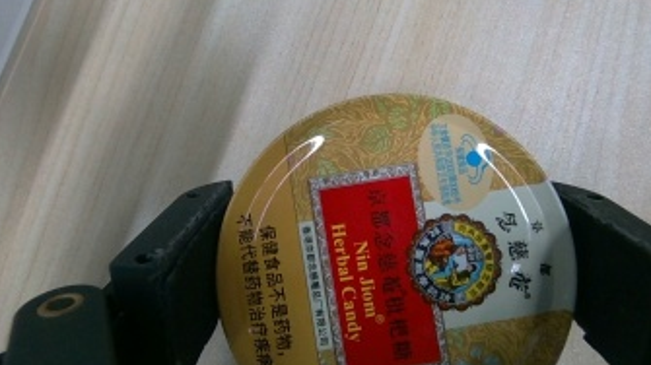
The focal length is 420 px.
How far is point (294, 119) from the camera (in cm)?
10.8
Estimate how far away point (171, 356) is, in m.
0.066
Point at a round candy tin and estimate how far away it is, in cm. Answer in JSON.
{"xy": [397, 263], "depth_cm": 8.2}
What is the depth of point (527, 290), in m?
0.080
